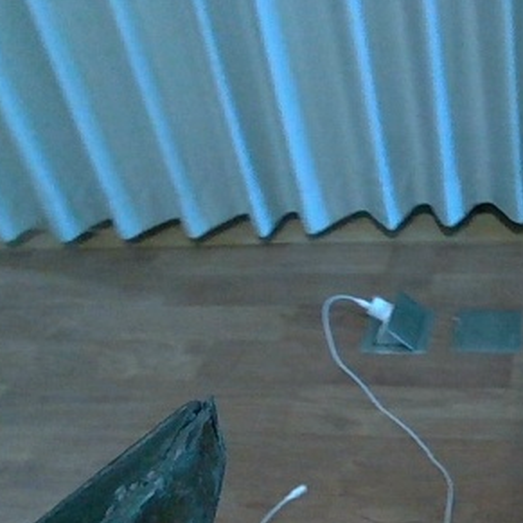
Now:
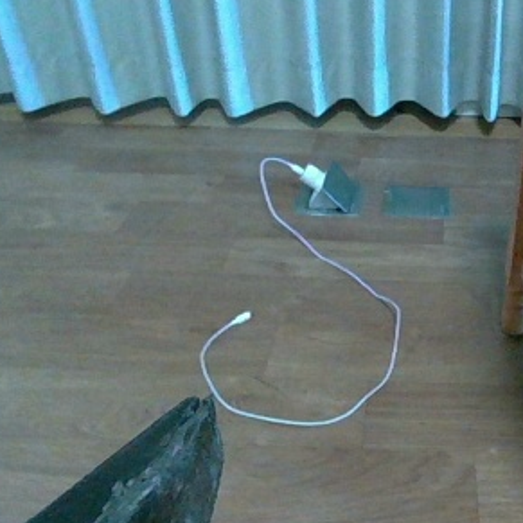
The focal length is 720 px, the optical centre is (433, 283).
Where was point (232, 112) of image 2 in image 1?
[310, 228]
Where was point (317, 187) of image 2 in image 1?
[384, 321]
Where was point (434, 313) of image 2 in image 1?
[492, 484]
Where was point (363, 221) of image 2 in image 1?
[430, 360]
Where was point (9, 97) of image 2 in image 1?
[113, 224]
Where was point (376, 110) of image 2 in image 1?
[450, 220]
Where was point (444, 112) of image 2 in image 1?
[521, 217]
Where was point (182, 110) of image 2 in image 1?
[263, 231]
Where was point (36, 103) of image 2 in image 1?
[134, 230]
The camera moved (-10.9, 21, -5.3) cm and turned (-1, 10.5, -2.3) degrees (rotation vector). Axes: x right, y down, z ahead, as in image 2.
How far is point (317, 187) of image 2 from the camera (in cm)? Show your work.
Same point in image 1: (384, 321)
Lens distortion: small
Without the rotation = (384, 321) rotated by (1, -10.5, 2.3) degrees = (247, 305)
Shift in y = 305 − 187 = 118 px
Pixels from centre = 305 − 283 = 22 px
Depth = (focal length × move down − pixels from centre × move ahead) / shift = (720 × 21 − 22 × (-5.3)) / 118 = (15120 − (-116.6)) / 118 = 15236.6 / 118 = 129.1 cm
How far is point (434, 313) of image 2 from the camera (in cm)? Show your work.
Same point in image 1: (492, 484)
Lens distortion: small
Without the rotation = (492, 484) rotated by (1, -10.5, 2.3) degrees = (352, 471)
Shift in y = 471 − 313 = 158 px
Pixels from centre = 471 − 283 = 188 px
Depth = (focal length × move down − pixels from centre × move ahead) / shift = (720 × 21 − 188 × (-5.3)) / 158 = (15120 − (-996.4)) / 158 = 16116.4 / 158 = 102.0 cm
